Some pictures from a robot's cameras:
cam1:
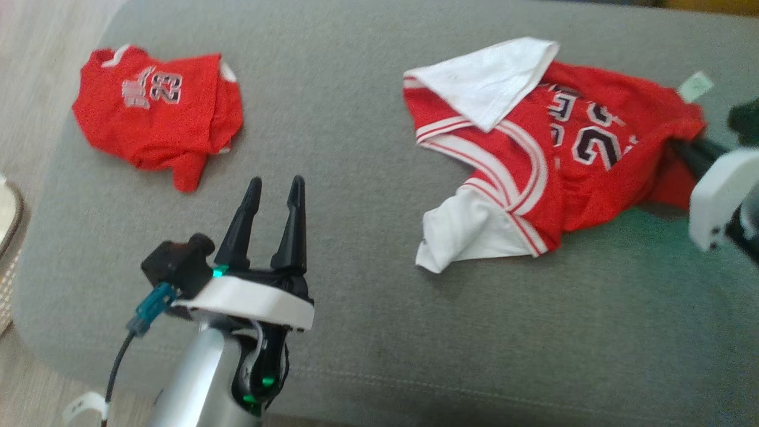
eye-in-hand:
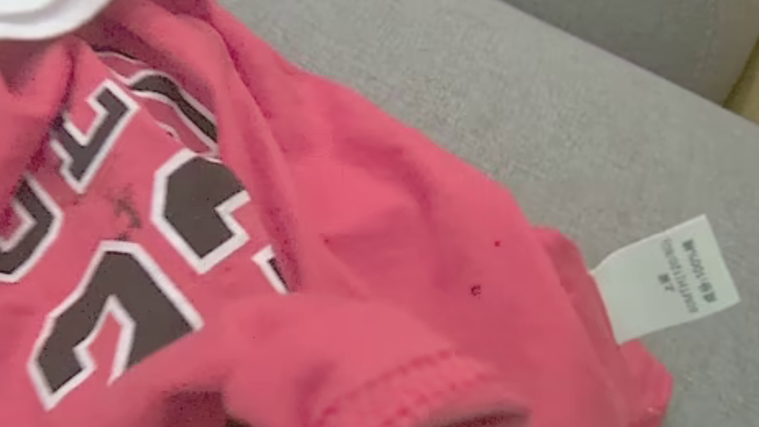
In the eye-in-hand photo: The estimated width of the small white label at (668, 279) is 3.0 centimetres.
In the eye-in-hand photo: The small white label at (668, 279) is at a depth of 20.5 centimetres.
